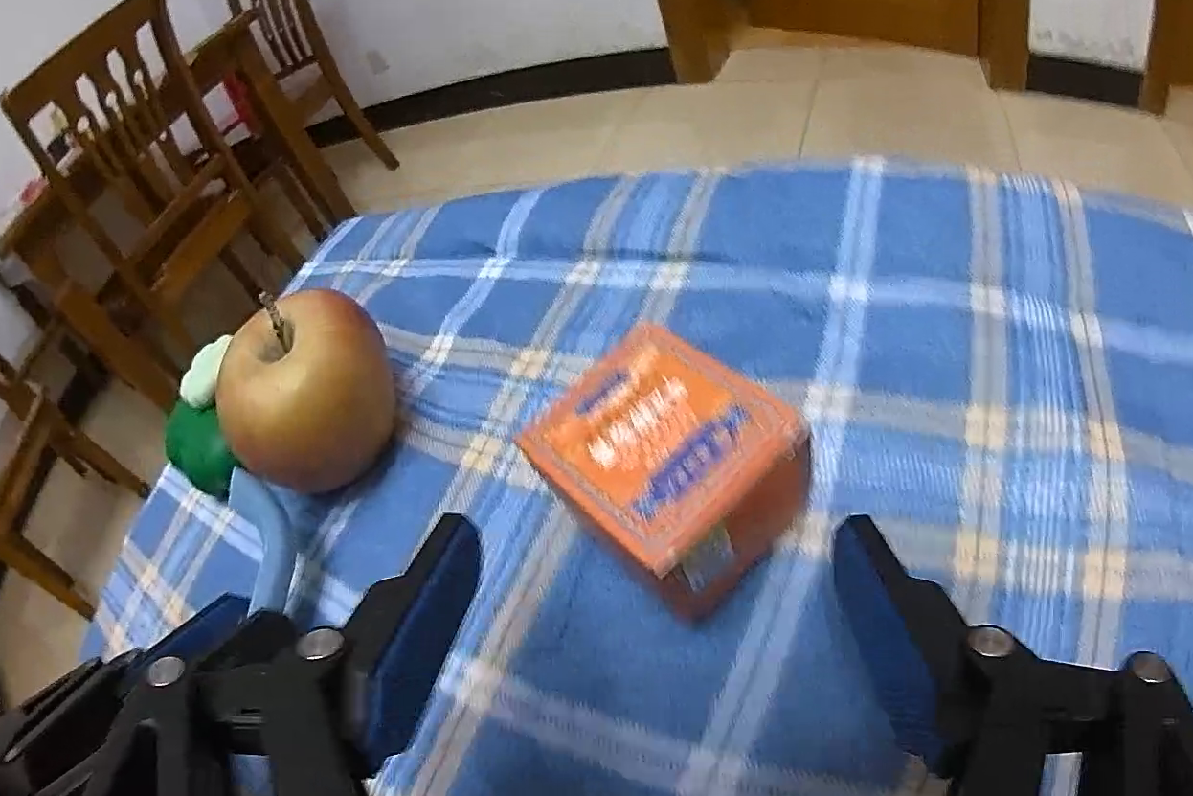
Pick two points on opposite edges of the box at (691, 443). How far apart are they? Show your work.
True size ≈ 4.4 cm
Edge pixels: (601, 537), (751, 382)
Apparent size = √((751 − 601)² + (537 − 382)²) = 216 px
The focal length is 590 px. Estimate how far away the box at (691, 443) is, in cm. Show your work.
Depth = focal length × true size / apparent size = 590 × 4.4 / 216 = 12.0 cm
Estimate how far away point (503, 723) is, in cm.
12.8
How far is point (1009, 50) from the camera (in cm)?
117.6
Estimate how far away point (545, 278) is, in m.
0.236
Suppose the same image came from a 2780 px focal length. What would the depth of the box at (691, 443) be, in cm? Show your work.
Depth = focal length × true size / apparent size = 2780 × 4.4 / 216 = 56.6 cm
